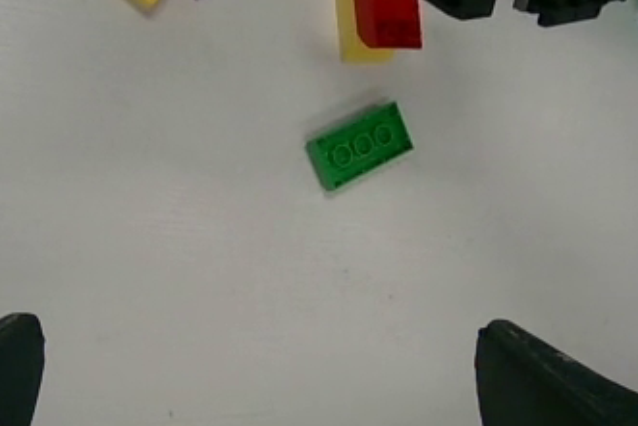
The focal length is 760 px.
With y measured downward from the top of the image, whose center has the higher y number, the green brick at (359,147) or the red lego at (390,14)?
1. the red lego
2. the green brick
2
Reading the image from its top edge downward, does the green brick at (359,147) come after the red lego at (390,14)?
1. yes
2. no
1
